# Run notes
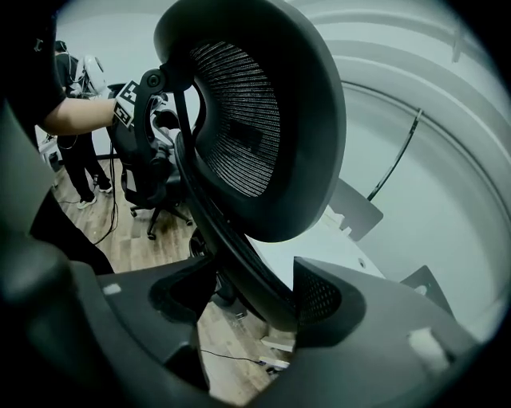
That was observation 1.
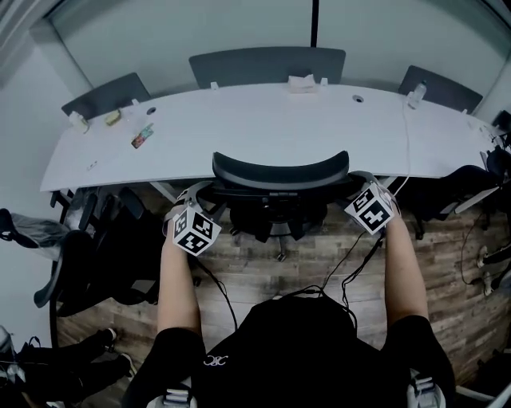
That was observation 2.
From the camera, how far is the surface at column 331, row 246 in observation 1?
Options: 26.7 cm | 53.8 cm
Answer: 53.8 cm
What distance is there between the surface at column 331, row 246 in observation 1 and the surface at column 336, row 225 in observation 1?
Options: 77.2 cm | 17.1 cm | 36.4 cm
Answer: 17.1 cm
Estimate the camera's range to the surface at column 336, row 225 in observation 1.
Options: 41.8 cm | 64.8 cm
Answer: 64.8 cm
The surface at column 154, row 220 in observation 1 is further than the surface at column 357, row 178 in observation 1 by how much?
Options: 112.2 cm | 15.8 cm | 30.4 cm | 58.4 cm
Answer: 15.8 cm
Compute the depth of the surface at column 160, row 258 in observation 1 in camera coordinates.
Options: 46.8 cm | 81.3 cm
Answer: 81.3 cm
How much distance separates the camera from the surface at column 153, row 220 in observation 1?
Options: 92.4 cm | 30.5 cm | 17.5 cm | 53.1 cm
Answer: 92.4 cm
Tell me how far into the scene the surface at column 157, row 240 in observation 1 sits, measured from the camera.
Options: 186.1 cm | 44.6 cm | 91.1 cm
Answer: 91.1 cm
